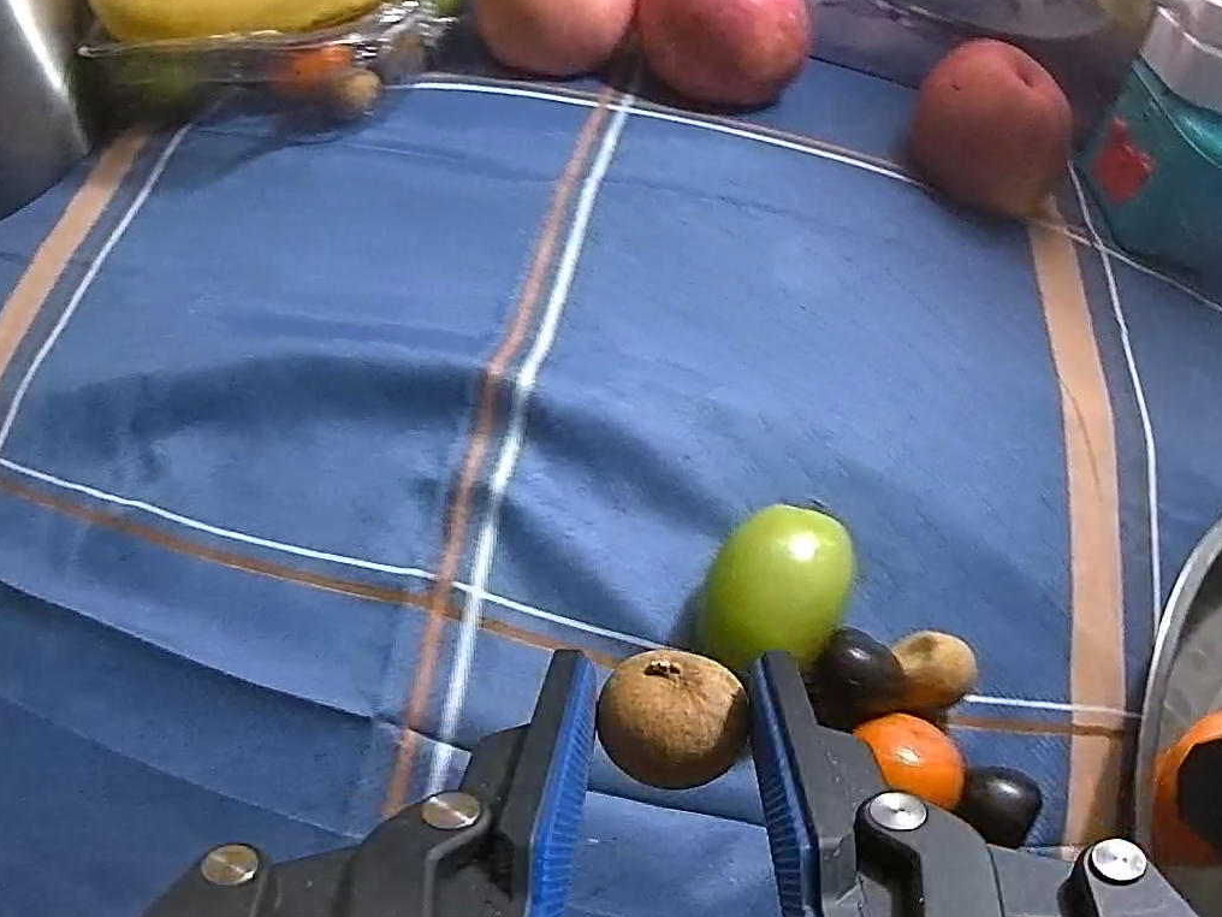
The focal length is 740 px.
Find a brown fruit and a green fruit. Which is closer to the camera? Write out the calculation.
Brown fruit: at (674, 713), depth ≈ 11.5 cm
Green fruit: at (781, 572), depth ≈ 18.5 cm
Comparison: 11.5 < 18.5
Closer: brown fruit
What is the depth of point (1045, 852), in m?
0.188
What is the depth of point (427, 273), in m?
0.250
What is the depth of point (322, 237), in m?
0.251
